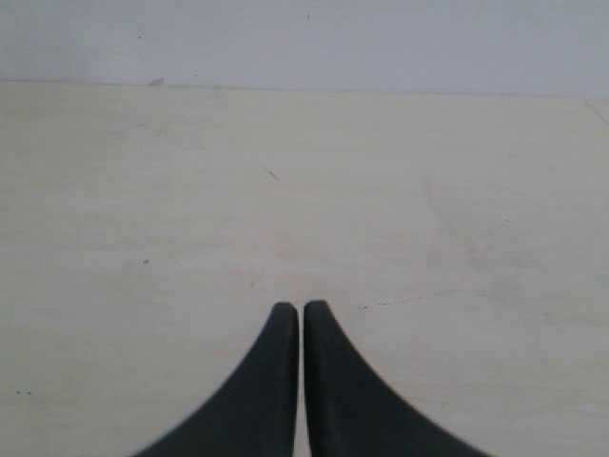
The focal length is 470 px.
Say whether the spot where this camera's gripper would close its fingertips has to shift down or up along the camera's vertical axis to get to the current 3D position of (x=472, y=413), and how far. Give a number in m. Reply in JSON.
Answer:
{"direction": "down", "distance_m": 0.090}

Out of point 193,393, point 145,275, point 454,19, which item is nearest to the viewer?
point 193,393

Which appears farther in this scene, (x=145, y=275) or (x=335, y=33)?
(x=335, y=33)

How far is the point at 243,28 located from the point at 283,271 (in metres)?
0.372

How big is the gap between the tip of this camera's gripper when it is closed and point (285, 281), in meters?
0.247

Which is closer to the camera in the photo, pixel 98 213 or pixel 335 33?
pixel 98 213

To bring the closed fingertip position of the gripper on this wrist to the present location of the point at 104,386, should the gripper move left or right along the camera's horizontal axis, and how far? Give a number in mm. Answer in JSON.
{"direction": "left", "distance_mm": 121}

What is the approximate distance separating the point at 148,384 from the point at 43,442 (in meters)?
0.061

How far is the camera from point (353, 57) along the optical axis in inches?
24.59

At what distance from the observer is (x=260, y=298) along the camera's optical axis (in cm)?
35.1

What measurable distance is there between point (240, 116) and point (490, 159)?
30.4 cm

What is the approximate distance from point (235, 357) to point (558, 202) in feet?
1.135

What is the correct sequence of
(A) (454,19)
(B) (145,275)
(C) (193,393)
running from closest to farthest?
(C) (193,393), (B) (145,275), (A) (454,19)

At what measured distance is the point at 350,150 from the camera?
0.535 m

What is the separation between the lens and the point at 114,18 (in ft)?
1.992

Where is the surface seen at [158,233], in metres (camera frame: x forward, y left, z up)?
(0.408, 0.126, -0.021)

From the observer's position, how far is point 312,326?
0.101 m

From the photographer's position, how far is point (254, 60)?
0.634m

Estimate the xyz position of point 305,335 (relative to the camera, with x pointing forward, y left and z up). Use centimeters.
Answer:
(10.2, -0.1, -2.8)

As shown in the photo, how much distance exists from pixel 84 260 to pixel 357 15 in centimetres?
42.8

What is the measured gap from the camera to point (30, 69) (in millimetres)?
660

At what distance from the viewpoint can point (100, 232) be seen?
0.408m

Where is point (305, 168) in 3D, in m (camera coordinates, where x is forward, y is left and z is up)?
(0.502, -0.003, 0.044)

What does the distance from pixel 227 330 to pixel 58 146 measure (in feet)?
1.095

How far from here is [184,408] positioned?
279mm

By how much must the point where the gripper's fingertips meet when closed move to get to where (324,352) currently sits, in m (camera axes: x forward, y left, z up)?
(-0.031, -0.004, 0.005)

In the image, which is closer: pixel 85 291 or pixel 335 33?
pixel 85 291
